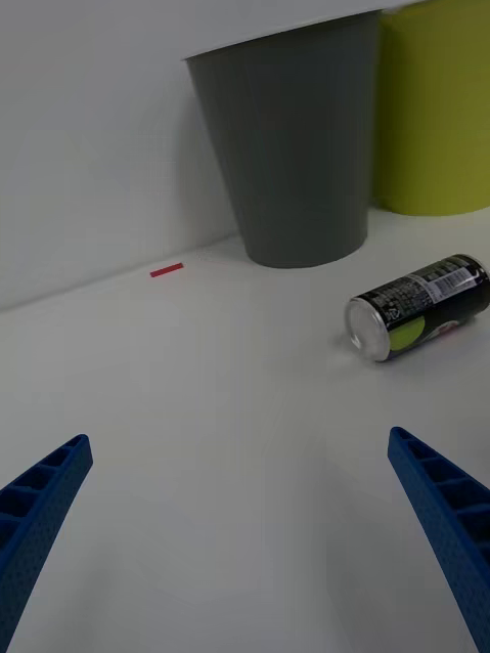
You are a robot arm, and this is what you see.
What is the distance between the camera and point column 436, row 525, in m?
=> That's 0.103 meters.
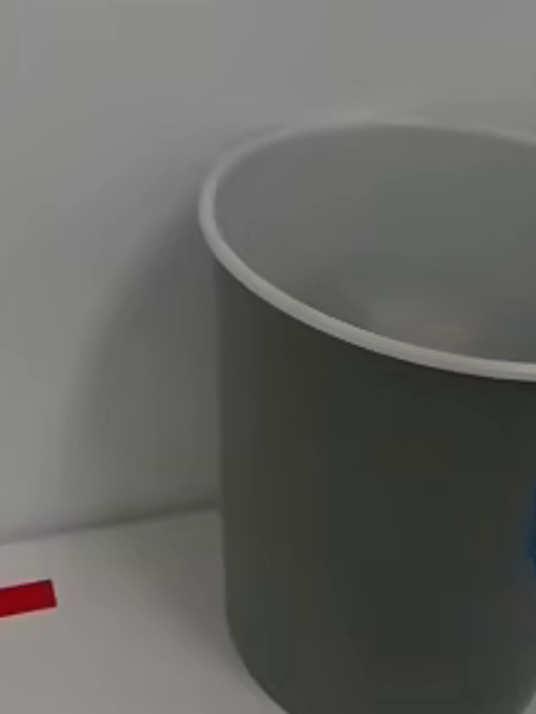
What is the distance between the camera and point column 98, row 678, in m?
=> That's 0.473 meters.
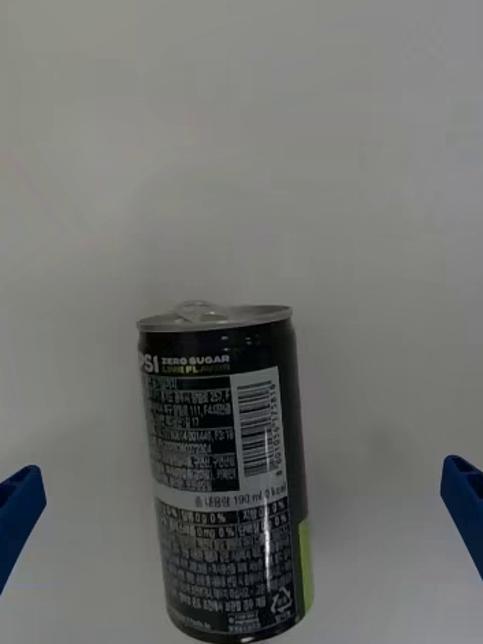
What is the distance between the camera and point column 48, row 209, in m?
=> That's 0.216 meters.
